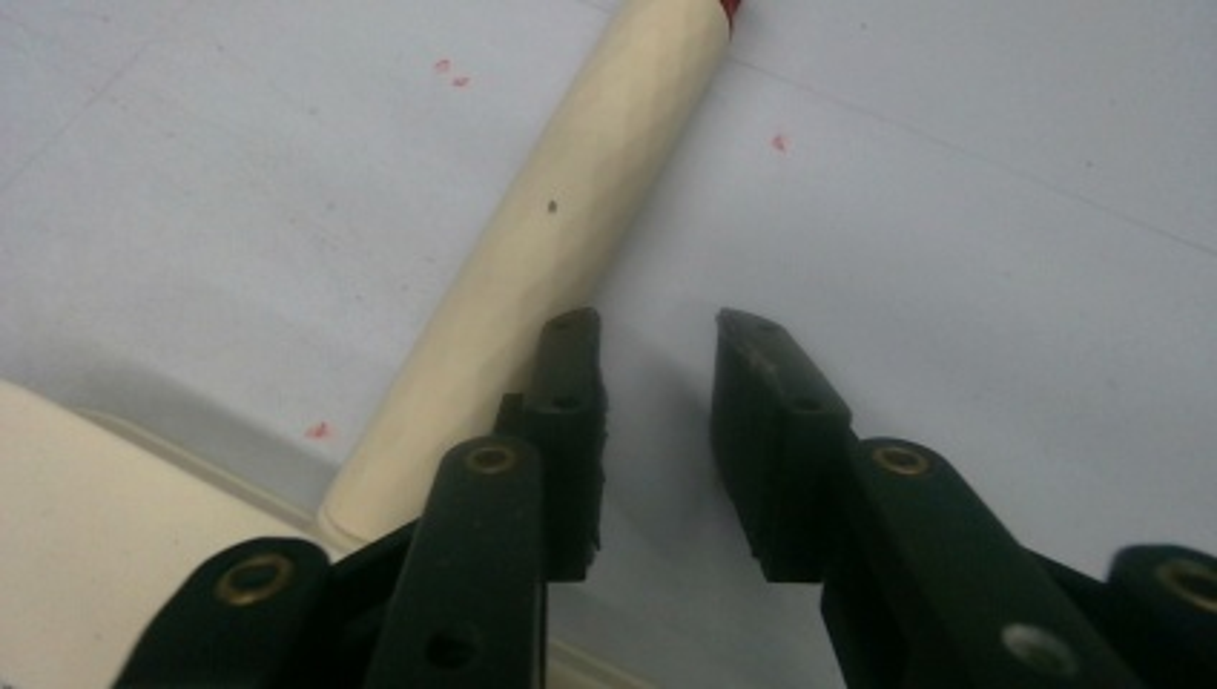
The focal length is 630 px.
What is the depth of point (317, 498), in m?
0.11
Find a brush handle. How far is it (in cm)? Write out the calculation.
Position in the image: (566, 245)
Edge pixels: (479, 240), (583, 302)
Size in pixels = √((583 - 479)² + (302 - 240)²) = 121 px
True size ≈ 2.2 cm
Depth = focal length · true size / size in pixels = 630 · 2.2 / 121 = 11.5 cm
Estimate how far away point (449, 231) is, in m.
0.12
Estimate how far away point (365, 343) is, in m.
0.12
